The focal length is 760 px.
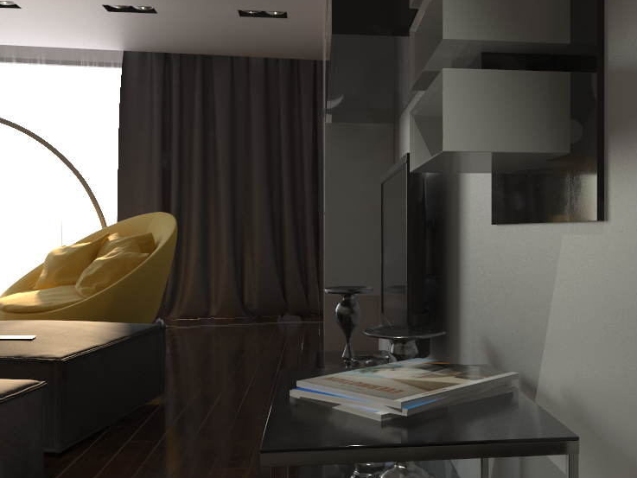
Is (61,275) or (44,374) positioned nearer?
(44,374)

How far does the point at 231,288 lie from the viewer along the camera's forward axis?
7533mm

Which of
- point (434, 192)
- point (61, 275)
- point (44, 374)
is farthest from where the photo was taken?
point (61, 275)

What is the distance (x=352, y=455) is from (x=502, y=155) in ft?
1.82

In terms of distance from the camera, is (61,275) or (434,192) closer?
(434,192)

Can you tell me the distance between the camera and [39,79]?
25.1ft

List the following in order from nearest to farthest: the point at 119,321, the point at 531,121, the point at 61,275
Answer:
the point at 531,121 → the point at 119,321 → the point at 61,275

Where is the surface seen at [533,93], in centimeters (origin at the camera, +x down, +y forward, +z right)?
(-24, 121, 35)

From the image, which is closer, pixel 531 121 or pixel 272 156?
pixel 531 121

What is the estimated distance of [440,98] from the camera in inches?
56.5

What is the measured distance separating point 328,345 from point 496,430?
4.32m

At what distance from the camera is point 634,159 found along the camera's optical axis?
98 centimetres

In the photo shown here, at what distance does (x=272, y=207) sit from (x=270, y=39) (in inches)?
67.6

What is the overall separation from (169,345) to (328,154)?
2.39 m

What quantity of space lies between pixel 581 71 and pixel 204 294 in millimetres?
6619

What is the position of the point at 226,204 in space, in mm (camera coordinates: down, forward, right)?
(-330, 7446, -868)

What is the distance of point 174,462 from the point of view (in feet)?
9.59

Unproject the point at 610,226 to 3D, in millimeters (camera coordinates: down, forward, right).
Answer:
(-18, 1065, 425)

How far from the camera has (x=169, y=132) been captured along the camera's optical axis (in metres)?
7.50

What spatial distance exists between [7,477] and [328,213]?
2.33 meters

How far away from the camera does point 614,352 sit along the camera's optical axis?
1.05 meters

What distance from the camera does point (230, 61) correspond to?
743 cm

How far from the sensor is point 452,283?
240 centimetres
